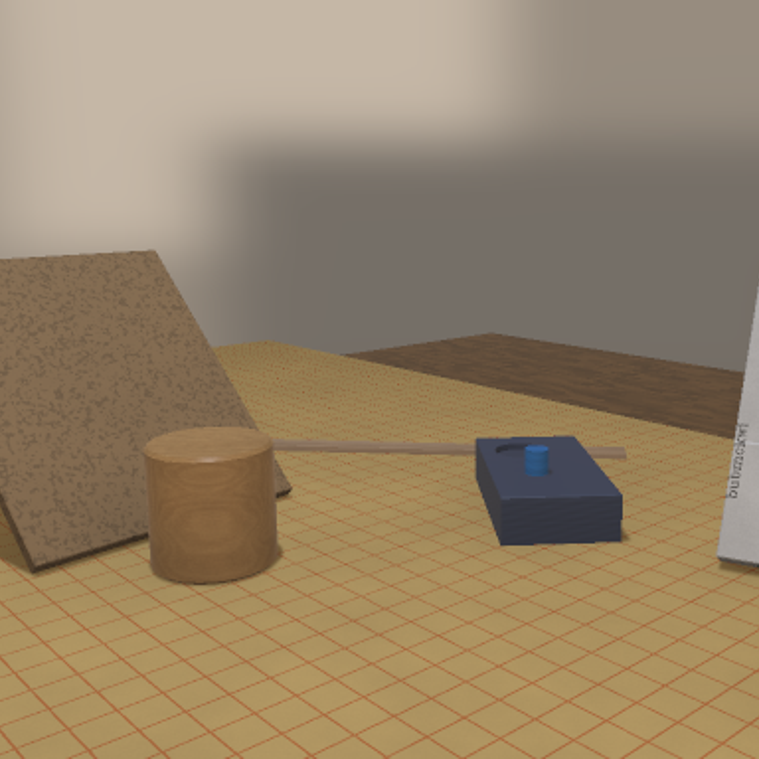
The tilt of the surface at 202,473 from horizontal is 89 degrees.
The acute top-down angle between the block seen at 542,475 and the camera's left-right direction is 89 degrees.
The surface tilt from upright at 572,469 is 90 degrees.
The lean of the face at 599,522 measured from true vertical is 0 degrees.
